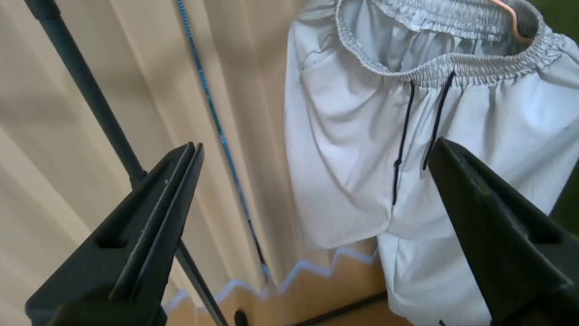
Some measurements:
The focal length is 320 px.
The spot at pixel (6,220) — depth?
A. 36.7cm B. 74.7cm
B.
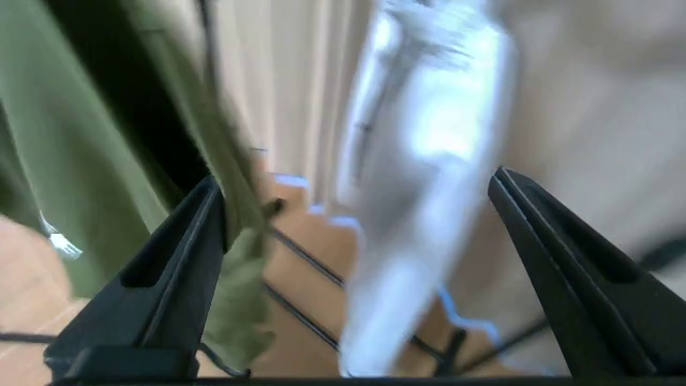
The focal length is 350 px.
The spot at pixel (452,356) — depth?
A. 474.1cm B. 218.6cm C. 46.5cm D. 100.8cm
D.
